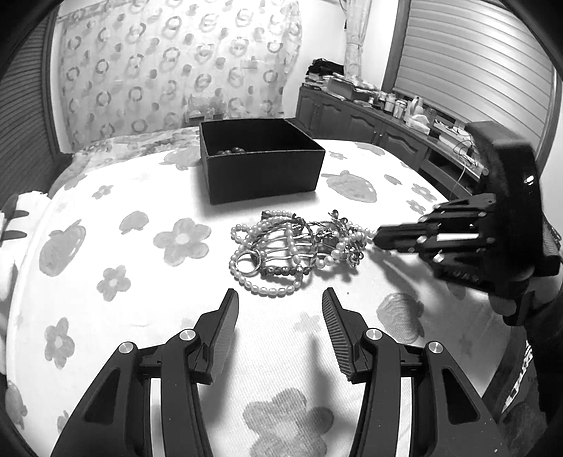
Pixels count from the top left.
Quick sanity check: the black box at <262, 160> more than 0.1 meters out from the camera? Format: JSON {"value": true}
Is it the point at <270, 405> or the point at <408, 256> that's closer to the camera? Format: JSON {"value": "point at <270, 405>"}
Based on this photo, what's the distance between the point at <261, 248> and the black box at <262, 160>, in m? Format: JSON {"value_m": 0.087}
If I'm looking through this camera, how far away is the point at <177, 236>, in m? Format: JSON {"value_m": 0.183}
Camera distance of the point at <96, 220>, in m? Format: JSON {"value_m": 0.179}
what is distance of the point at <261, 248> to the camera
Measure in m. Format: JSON {"value_m": 0.184}
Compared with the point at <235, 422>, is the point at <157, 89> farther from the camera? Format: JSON {"value": true}
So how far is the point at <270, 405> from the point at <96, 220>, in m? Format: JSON {"value_m": 0.250}
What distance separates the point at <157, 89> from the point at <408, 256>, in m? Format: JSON {"value_m": 2.117}
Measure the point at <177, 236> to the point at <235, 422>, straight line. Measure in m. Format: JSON {"value_m": 0.158}
